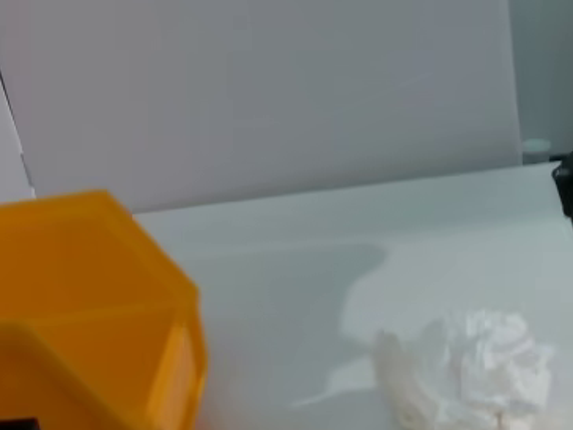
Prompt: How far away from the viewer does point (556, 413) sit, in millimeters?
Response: Close to 438 mm.

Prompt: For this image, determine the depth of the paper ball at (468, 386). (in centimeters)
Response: It's 40.6 cm away.

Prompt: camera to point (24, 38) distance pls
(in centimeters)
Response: Roughly 77.6 cm from the viewpoint.

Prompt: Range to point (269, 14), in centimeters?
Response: I'd say 75.6 cm.

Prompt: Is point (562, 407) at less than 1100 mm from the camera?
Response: Yes.

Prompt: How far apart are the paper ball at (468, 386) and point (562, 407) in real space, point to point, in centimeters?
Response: That's roughly 6.3 cm.

